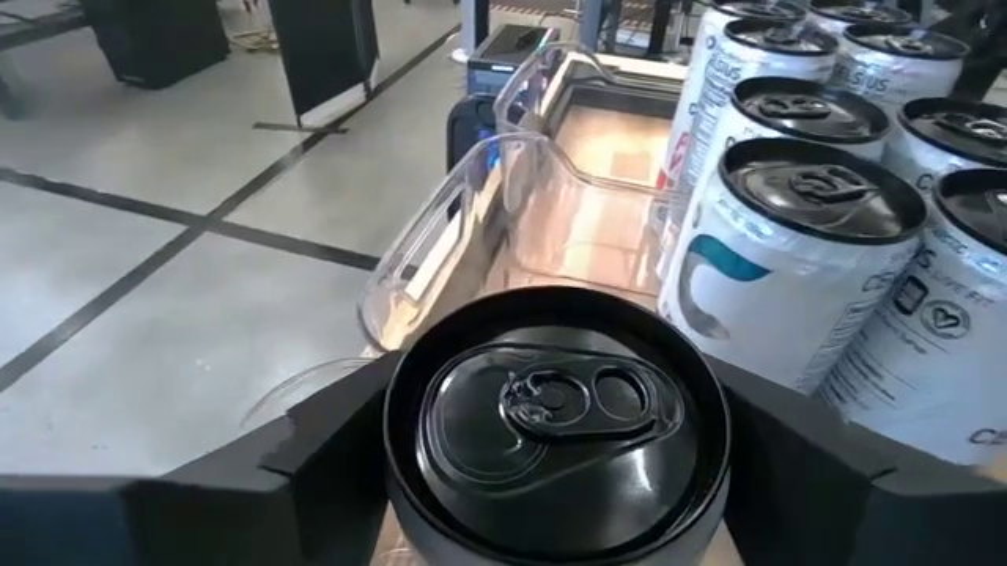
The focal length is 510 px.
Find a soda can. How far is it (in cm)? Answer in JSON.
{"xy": [897, 62], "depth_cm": 23.4}
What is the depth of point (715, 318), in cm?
15.5
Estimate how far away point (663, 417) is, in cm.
8.6
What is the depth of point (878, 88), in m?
0.240
